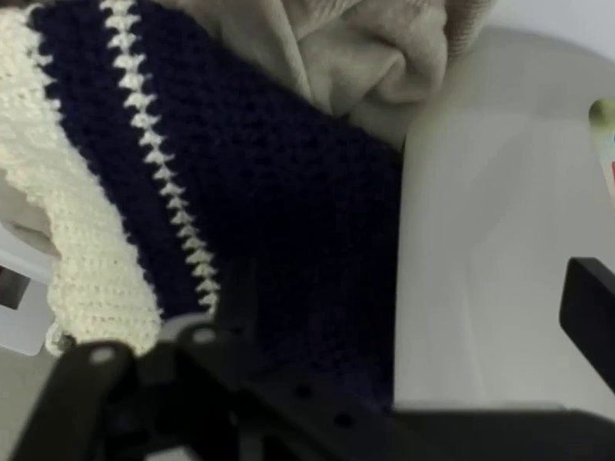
Going by depth from the camera, is the point at (x=99, y=54) the nearer one relative to the point at (x=450, y=130)?

Yep.

Report the depth value at the beige cloth @ (x=373, y=34).

22.8cm.

